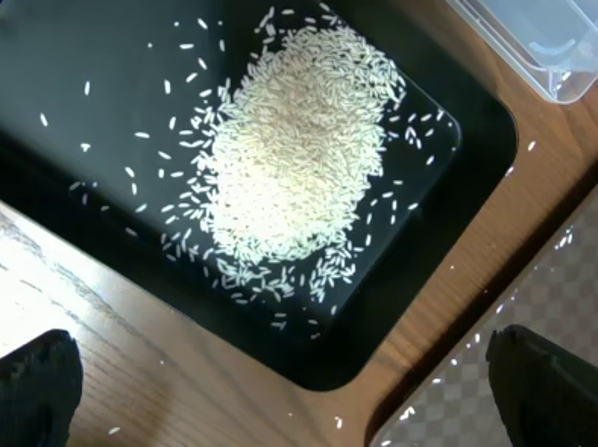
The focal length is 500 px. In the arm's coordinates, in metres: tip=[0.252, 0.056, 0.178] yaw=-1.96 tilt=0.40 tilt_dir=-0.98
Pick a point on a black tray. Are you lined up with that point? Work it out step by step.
Black tray: at (26, 25)
Spot straight below the gripper: (202, 199)
Gap right in the image ≈ -0.087 m
Gap up in the image ≈ 0.092 m
Image right, in the arm's axes = (cos(yaw), sin(yaw)) = (cos(-1.96), sin(-1.96)) = (-0.379, -0.925)
Image up, in the arm's axes = (-sin(yaw), cos(yaw)) = (0.925, -0.379)
Move = gap right · image right + gap up · image up = -0.087 · (-0.379, -0.925) + 0.092 · (0.925, -0.379) = (0.118, 0.046) m
Target = tip + move = (0.252, 0.056) + (0.118, 0.046) = (0.370, 0.102) m
Distance to move = √(0.118² + 0.046²) = 0.127 m
Lined up (within 0.02 m)? 0.127 ≥ 0.02, so no
